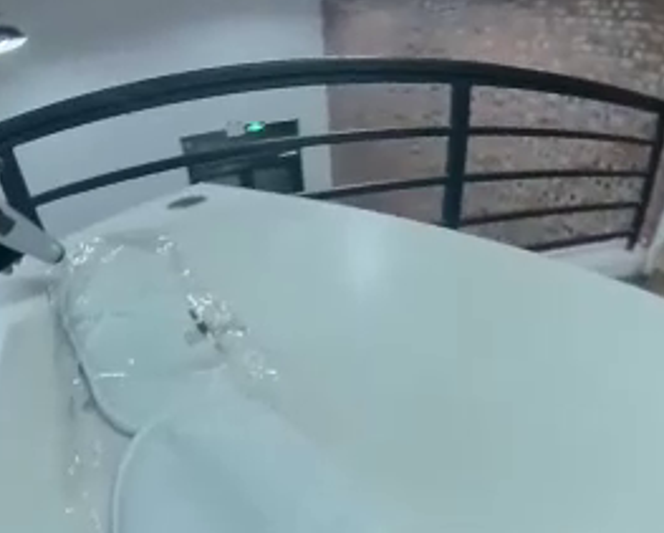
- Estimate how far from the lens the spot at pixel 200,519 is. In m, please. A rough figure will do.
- Roughly 0.15 metres from the viewpoint.
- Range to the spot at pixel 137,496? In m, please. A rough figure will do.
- 0.16 metres from the camera.
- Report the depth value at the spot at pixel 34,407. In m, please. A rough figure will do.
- 0.22 metres or so.
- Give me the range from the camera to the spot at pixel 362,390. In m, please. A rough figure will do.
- I'd say 0.22 metres.
